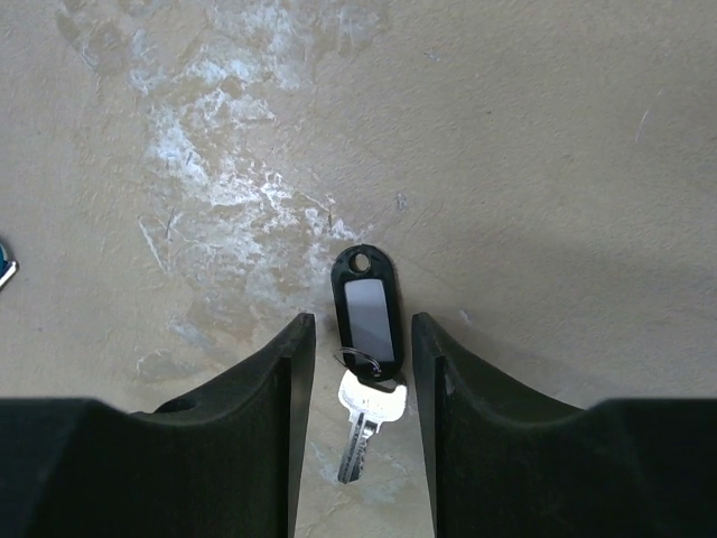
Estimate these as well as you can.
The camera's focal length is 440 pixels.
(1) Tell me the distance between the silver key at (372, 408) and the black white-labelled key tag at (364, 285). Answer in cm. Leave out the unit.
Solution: 4.7
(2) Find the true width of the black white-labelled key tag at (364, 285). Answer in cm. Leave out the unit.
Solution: 2.3
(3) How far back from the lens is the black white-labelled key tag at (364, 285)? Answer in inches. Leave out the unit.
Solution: 6.0
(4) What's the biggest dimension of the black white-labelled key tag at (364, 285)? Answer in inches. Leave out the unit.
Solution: 1.9
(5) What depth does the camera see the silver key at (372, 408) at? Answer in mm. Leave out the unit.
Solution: 163
